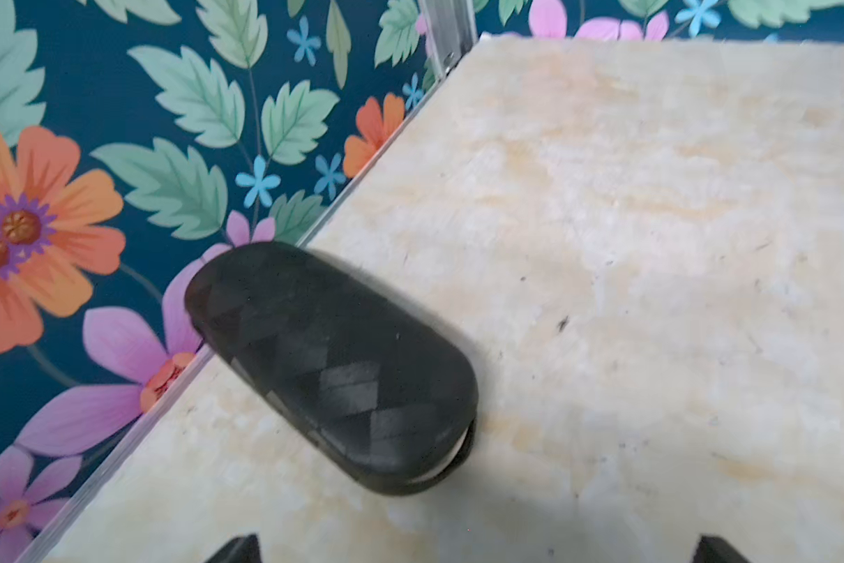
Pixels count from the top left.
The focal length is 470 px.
The approach-axis offset between the TCP and the black oval case at (331, 367) is 3.8 inches.
Aligning the TCP with the black oval case at (331, 367) requires a shift to the left.
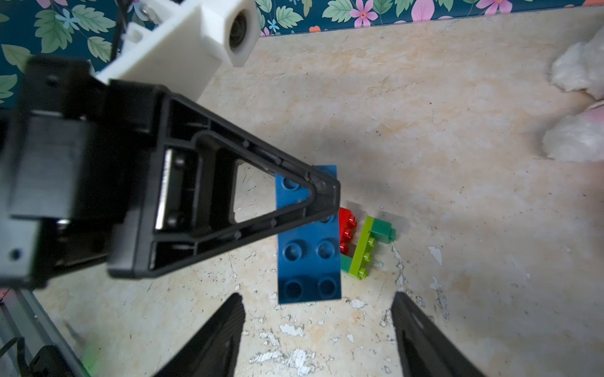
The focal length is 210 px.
The approach-axis offset between the TCP and the long blue lego brick at (309, 257) is 0.8 inches.
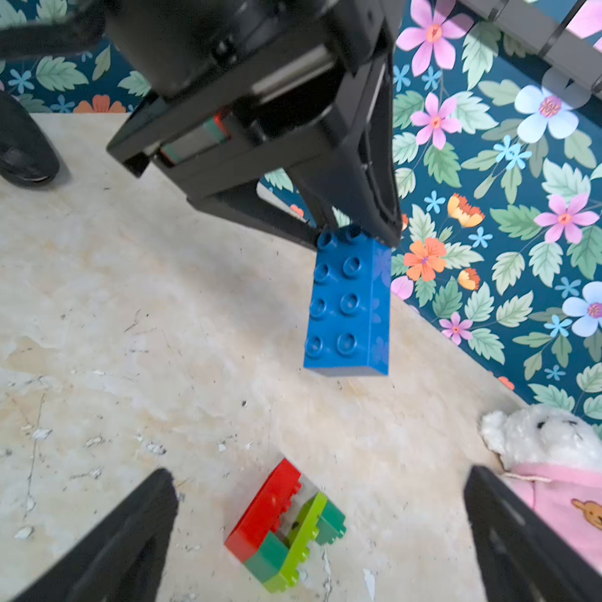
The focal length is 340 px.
The approach-axis offset between the TCP and the long blue lego brick at (350, 302) is 2.5 inches.
